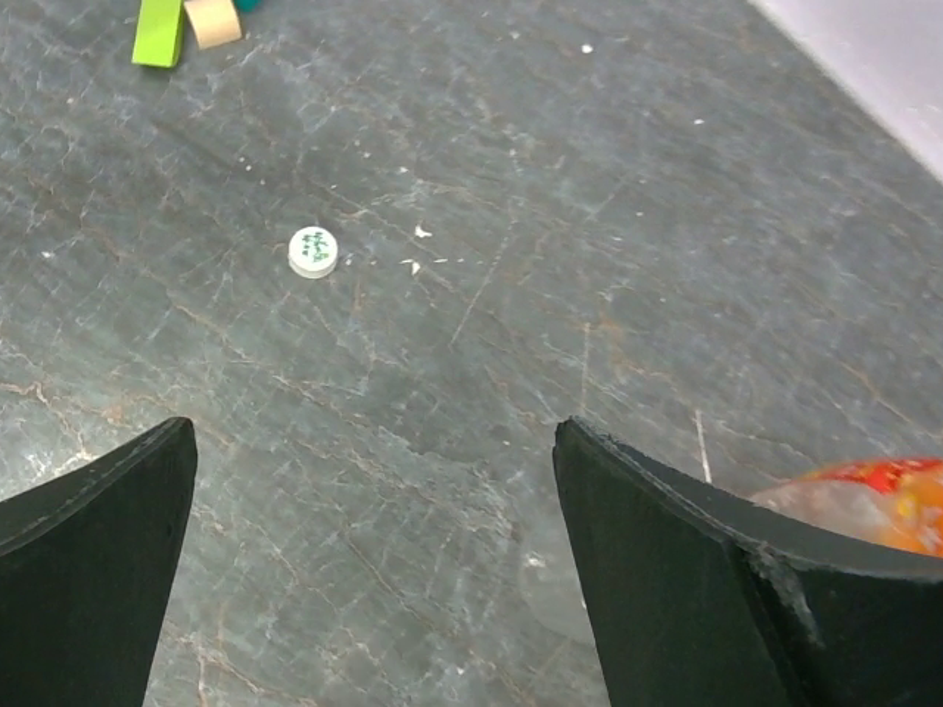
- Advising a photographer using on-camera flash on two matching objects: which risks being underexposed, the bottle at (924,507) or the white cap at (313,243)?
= the white cap
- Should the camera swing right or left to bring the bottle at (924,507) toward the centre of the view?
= right
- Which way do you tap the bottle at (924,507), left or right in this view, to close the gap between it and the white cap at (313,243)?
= left
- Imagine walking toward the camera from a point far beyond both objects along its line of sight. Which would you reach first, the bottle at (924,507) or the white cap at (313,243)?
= the white cap
